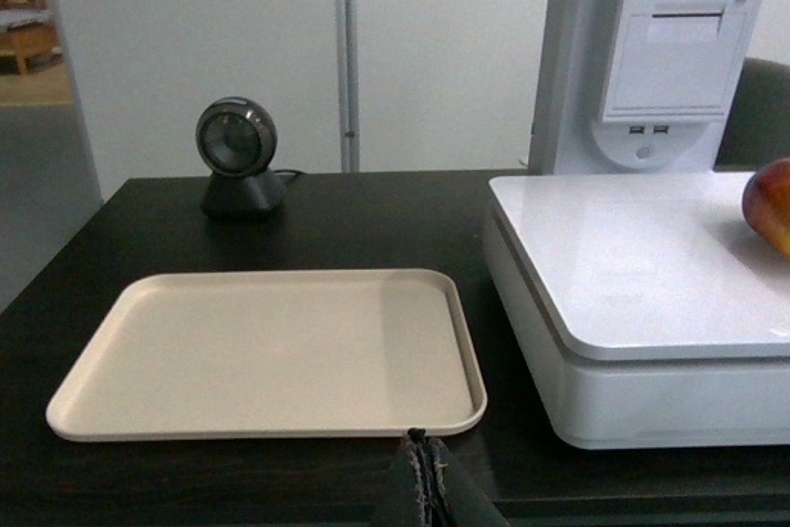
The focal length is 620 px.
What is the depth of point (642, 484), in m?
0.37
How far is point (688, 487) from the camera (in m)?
0.37
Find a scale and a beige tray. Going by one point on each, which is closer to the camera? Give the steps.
Scale: at (623, 183), depth ~ 55.4 cm
Beige tray: at (297, 353), depth ~ 49.0 cm
Compare the depths: 49.0 < 55.4
Closer to the camera: beige tray
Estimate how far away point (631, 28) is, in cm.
54.6
